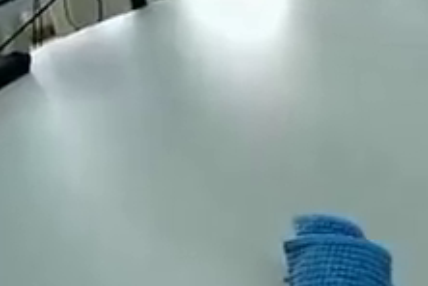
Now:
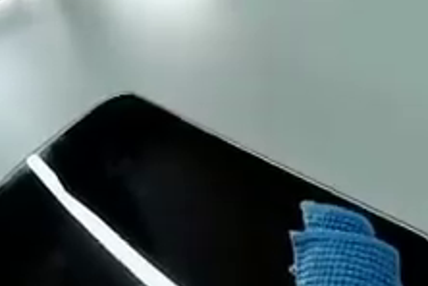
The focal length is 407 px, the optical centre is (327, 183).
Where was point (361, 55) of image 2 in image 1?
out of view
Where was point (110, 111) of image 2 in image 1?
out of view
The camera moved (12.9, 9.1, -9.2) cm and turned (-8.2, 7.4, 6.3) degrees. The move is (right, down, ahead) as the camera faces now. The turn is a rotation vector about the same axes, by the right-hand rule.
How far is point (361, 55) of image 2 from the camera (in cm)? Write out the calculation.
Same point in image 1: out of view, so can't triangulate
Estimated depth ~ 27.3 cm
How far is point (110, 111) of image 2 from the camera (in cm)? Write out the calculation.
Same point in image 1: out of view, so can't triangulate
Estimated depth ~ 23.0 cm
